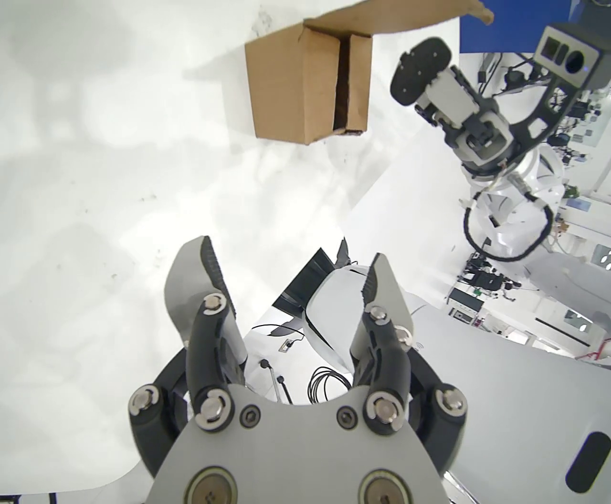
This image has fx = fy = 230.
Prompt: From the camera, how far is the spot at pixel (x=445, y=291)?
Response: 5700 millimeters

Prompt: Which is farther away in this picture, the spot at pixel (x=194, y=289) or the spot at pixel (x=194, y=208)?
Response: the spot at pixel (x=194, y=208)

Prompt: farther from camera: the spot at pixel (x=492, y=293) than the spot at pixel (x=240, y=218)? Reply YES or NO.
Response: YES

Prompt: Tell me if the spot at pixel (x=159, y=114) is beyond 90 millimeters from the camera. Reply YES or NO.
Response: YES

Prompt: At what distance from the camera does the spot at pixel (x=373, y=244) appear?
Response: 2180 millimeters

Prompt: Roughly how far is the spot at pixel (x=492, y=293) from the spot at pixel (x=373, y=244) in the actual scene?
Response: 5468 millimeters

